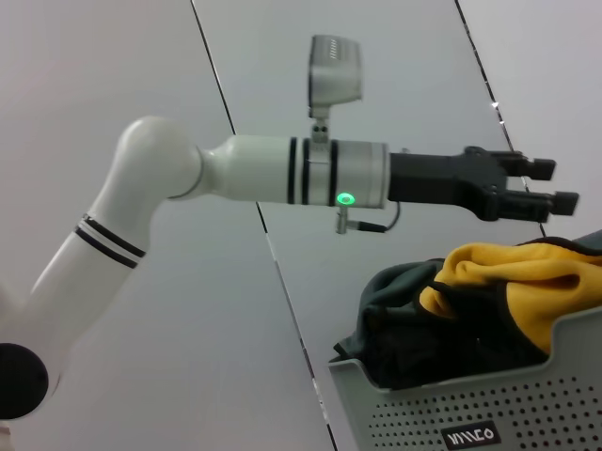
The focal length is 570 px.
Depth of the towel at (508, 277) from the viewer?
Approximately 0.555 meters.
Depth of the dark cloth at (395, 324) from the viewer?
Approximately 0.628 meters.
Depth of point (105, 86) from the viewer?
Approximately 0.845 meters.
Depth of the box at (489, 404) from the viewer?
Approximately 0.529 meters.
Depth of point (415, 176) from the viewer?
Approximately 0.483 meters.
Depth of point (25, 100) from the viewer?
Approximately 0.829 meters.
